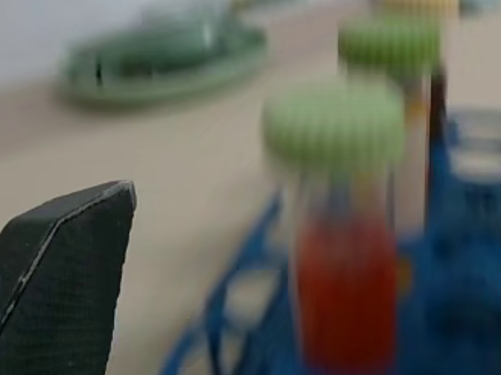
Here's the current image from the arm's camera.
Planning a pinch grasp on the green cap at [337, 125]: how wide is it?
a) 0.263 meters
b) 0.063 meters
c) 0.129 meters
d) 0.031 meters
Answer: d)
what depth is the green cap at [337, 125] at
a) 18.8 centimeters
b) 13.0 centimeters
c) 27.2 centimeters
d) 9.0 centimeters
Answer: b)
